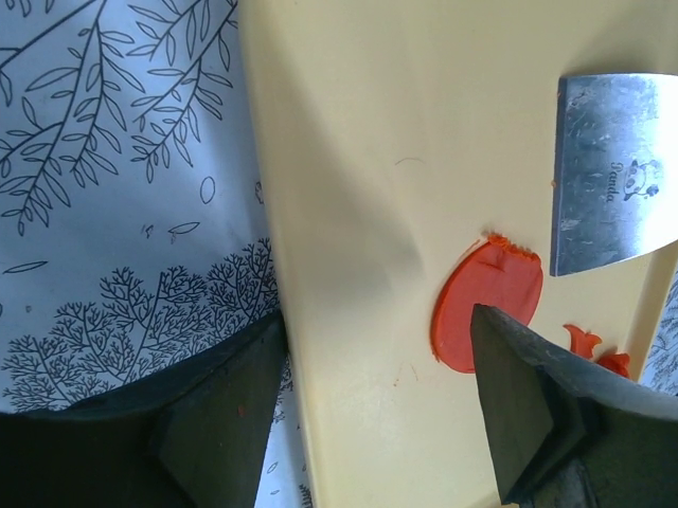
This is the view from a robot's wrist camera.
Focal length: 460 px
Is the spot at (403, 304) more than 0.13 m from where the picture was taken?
yes
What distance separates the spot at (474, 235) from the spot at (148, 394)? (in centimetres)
13.0 cm
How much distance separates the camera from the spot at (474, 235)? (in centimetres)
17.3 cm
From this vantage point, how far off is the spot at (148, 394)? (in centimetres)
7.8 cm
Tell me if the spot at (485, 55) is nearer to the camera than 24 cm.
yes
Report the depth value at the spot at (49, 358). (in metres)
0.128 m
